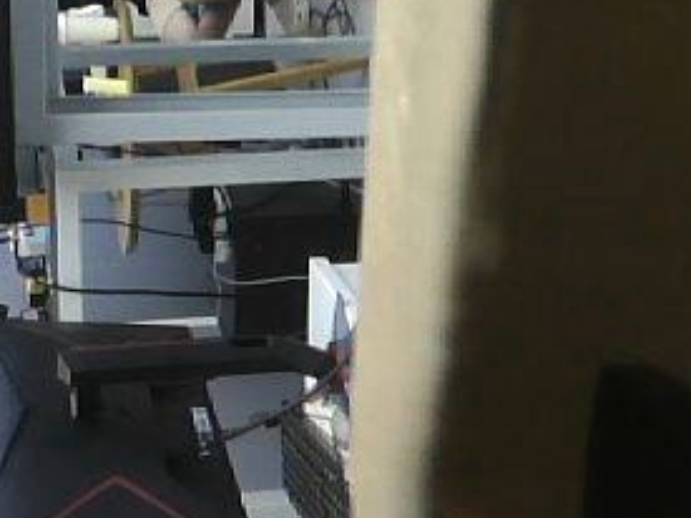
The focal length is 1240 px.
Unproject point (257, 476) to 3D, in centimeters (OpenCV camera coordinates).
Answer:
(-19.6, 47.5, 277.8)

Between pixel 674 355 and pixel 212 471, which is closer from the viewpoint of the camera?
pixel 674 355

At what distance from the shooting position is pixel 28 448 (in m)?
1.45

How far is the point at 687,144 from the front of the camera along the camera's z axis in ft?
0.41

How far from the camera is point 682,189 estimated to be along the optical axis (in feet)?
0.41

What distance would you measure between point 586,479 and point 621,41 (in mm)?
42

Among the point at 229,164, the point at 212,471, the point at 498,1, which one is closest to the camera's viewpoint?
the point at 498,1

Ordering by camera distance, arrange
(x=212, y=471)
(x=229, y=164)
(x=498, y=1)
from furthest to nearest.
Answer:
(x=229, y=164), (x=212, y=471), (x=498, y=1)

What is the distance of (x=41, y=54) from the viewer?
1.82 meters

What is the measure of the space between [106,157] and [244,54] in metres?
0.69

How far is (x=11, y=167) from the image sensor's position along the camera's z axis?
6.024 ft

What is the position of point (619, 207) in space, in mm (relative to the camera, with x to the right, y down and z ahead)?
(26, -5, 123)

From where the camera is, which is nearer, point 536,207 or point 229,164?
point 536,207

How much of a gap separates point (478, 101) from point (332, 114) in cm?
192.1

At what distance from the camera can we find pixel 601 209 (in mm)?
123

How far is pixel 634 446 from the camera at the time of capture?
112 millimetres

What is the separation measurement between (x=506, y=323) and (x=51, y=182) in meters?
1.88

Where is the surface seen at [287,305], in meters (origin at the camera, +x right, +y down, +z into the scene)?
(-0.138, 0.111, 2.993)

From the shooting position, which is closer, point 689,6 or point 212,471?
point 689,6

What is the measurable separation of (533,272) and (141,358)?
1447 mm

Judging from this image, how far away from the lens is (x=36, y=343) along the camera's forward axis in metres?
1.63

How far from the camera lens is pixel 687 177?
0.12m

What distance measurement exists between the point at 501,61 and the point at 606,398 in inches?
1.26
